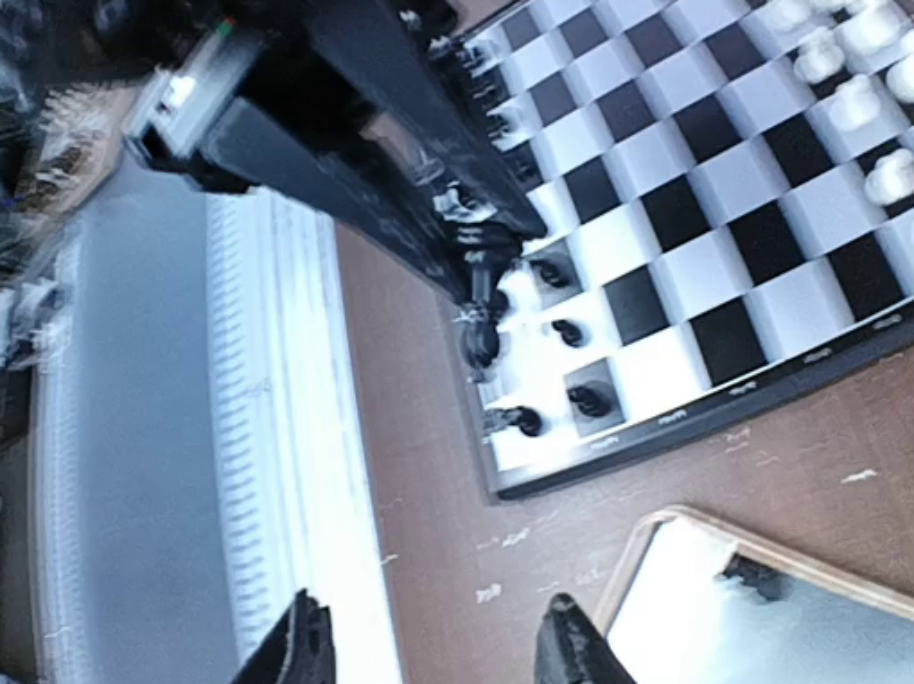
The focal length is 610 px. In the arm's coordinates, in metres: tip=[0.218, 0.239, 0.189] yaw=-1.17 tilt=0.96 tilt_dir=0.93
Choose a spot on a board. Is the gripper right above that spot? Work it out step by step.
Board: pixel (735, 270)
Where the gripper would land: (683, 549)
Offset right in the image ≈ 0.040 m
Offset up in the image ≈ 0.110 m
Image right, in the arm's axes = (cos(yaw), sin(yaw)) = (cos(-1.17), sin(-1.17)) = (0.390, -0.921)
Image up, in the arm's axes = (-sin(yaw), cos(yaw)) = (0.921, 0.390)
Move = offset right · image right + offset up · image up = 0.040 · (0.390, -0.921) + 0.110 · (0.921, 0.390) = (0.117, 0.006) m
Goal = tip + move = (0.218, 0.239) + (0.117, 0.006) = (0.335, 0.245) m
Distance to move = √(0.117² + 0.006²) = 0.117 m
Lined up (within 0.02 m)? 0.117 ≥ 0.02, so no
